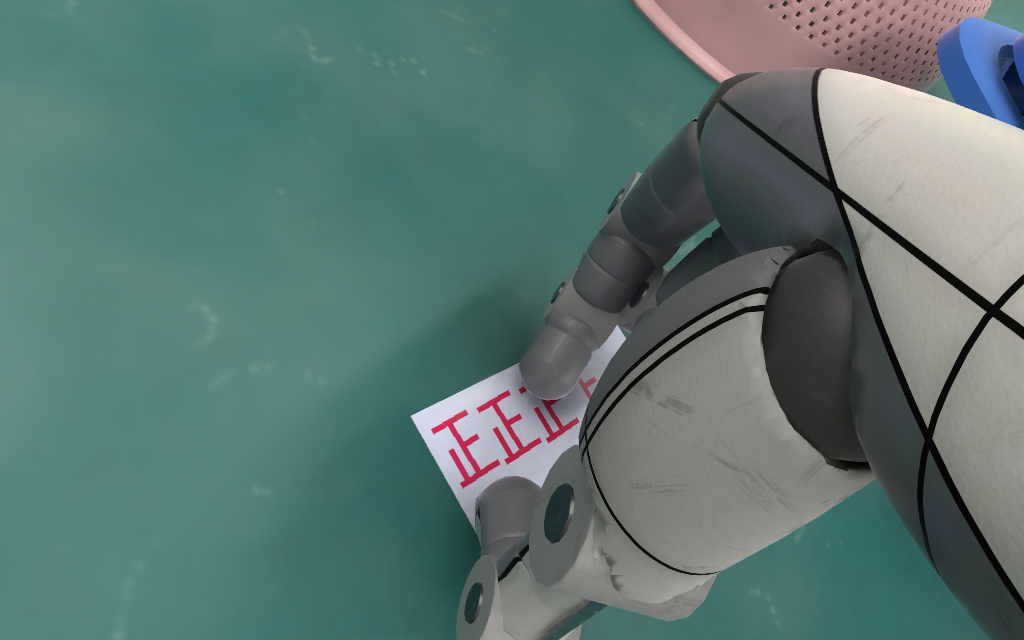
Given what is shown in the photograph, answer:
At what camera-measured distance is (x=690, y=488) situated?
0.304 ft

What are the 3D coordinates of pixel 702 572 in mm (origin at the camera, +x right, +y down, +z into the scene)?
(26, 34, 105)

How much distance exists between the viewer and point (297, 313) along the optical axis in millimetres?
178

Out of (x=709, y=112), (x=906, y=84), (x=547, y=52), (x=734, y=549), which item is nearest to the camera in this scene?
(x=734, y=549)

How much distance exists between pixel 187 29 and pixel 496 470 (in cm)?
13.5

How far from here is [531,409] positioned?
19.7 cm

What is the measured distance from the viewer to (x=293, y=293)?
0.18m

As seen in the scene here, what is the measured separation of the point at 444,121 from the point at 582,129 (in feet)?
0.17

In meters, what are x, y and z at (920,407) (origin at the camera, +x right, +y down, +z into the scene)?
(0.034, 0.007, 0.066)

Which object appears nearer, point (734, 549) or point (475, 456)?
point (734, 549)

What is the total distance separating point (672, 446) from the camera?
92 millimetres

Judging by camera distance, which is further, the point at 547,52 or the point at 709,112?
the point at 547,52

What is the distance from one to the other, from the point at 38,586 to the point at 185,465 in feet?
0.10

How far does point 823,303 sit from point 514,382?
122mm

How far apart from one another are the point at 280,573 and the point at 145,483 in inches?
1.21

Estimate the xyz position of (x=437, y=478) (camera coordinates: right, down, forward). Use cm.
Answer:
(-1.7, 3.6, 17.7)

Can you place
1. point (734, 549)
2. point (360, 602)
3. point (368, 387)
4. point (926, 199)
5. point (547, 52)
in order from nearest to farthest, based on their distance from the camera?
point (926, 199), point (734, 549), point (360, 602), point (368, 387), point (547, 52)

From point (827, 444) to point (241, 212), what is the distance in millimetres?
143

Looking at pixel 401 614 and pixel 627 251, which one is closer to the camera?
pixel 401 614

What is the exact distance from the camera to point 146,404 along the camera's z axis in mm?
154

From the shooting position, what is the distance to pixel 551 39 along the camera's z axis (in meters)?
0.27

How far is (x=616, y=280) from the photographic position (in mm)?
185

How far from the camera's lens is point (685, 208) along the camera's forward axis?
0.15 m
